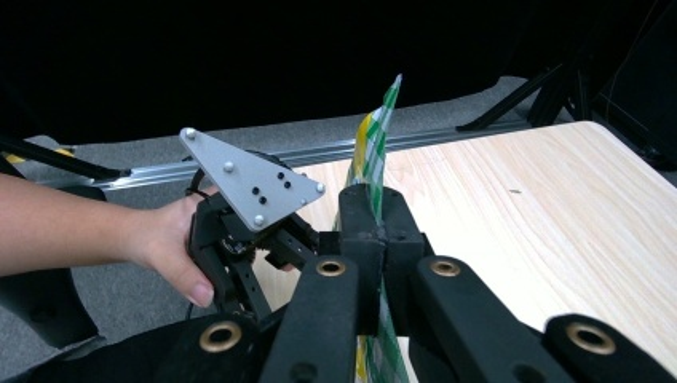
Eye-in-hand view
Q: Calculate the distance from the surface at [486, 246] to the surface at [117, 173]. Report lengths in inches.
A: The estimated distance from the surface at [117, 173] to the surface at [486, 246] is 51.6 inches.
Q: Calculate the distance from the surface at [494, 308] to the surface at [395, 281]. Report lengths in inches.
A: The estimated distance from the surface at [395, 281] to the surface at [494, 308] is 1.0 inches.
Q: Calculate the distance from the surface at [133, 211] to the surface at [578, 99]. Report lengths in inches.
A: The estimated distance from the surface at [578, 99] to the surface at [133, 211] is 61.0 inches.
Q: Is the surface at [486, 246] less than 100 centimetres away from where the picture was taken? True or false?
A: True
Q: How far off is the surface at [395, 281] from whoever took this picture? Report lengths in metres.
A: The surface at [395, 281] appears at a camera distance of 0.081 metres.
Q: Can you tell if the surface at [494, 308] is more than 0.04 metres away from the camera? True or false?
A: True
